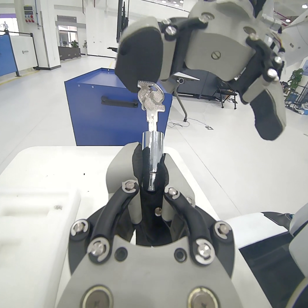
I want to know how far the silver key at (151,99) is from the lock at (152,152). 4.7 centimeters
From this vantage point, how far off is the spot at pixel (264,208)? 127.0 centimeters
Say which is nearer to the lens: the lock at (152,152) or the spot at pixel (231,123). the lock at (152,152)
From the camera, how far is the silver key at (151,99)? 12.4 centimeters
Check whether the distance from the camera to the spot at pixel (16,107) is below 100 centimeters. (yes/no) no
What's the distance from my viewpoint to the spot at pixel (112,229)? 6.8 centimeters
